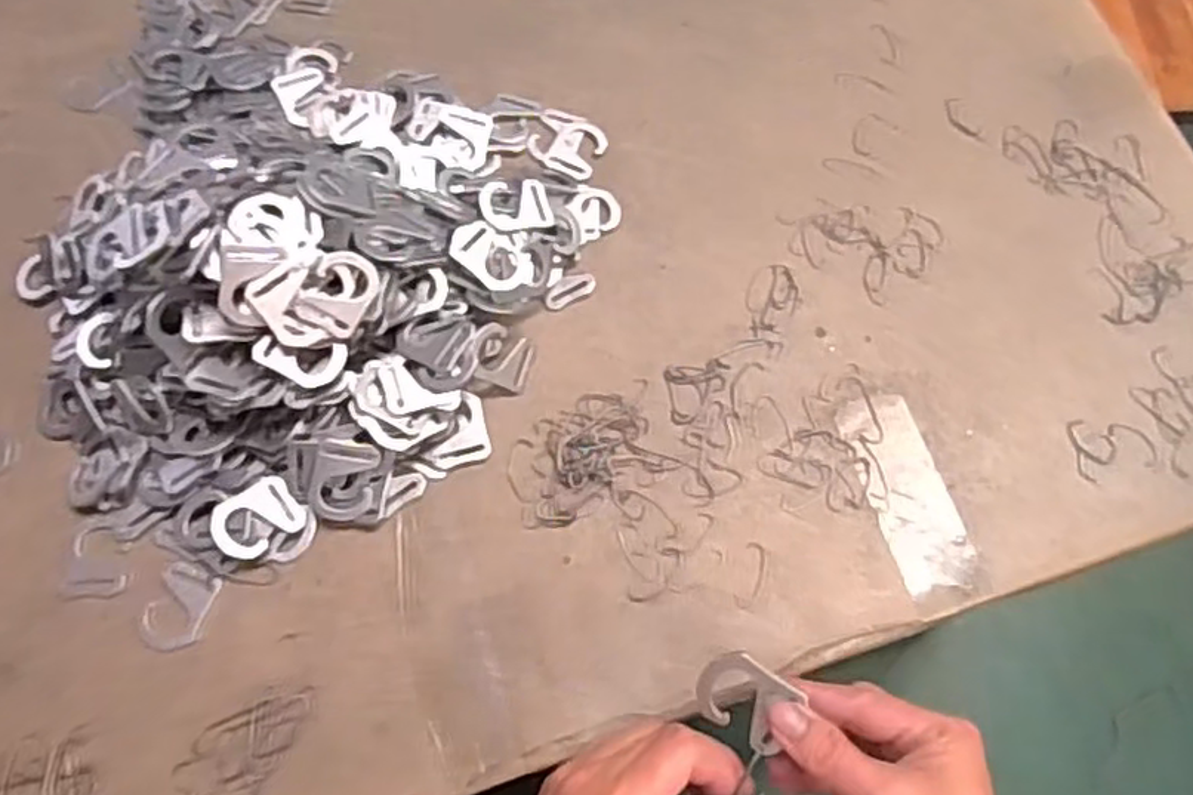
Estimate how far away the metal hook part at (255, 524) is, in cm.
50.4
